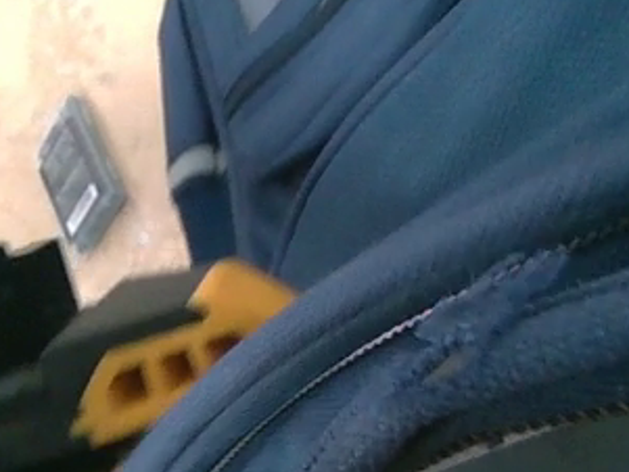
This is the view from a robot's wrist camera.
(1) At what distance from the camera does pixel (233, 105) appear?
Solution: 0.30 m
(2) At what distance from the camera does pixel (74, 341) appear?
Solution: 0.18 m
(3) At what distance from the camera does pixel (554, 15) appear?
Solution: 0.18 m
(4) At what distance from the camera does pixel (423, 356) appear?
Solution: 0.07 m
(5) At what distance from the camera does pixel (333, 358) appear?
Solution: 0.08 m
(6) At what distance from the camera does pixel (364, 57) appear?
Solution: 0.24 m
